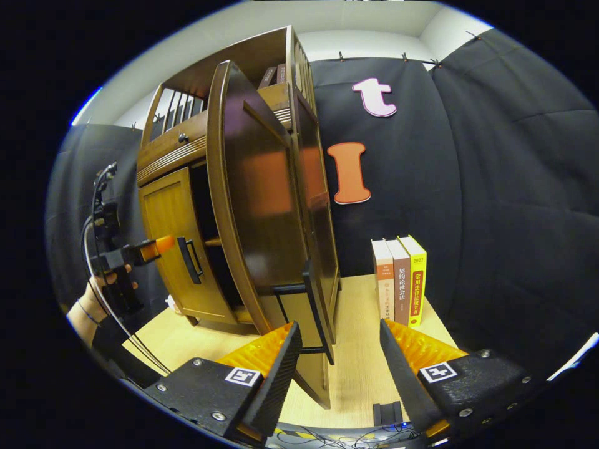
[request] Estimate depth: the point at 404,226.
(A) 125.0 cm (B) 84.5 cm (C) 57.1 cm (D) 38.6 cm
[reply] B
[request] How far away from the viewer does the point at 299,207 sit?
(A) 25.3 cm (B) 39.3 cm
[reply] B
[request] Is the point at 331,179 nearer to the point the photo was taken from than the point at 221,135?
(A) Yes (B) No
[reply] B
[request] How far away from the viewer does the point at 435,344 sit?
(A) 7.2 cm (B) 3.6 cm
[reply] A
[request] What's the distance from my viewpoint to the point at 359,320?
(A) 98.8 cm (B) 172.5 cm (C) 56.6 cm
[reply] C
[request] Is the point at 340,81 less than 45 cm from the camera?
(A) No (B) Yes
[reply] A
